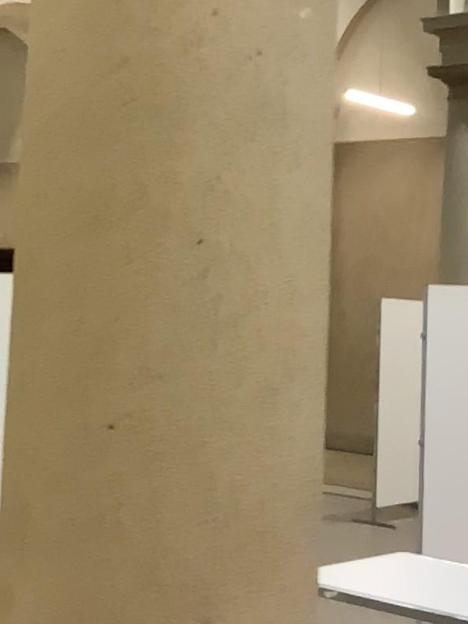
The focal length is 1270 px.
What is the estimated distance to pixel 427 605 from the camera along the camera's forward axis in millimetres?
2901

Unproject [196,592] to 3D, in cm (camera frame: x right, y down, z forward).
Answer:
(-6, 41, 190)

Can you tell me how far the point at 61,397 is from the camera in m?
1.93

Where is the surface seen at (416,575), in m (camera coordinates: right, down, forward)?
(0.41, 0.60, 3.03)

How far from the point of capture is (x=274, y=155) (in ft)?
6.45

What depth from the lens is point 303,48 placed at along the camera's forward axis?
2014mm

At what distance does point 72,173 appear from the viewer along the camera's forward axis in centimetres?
193

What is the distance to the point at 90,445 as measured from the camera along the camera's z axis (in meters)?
1.91

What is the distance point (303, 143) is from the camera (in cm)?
201

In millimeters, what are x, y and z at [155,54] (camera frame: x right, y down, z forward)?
(-118, -390, 1899)

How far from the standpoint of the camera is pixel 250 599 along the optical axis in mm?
1945

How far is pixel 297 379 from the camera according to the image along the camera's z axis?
6.63 feet

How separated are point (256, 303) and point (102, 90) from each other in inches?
15.8
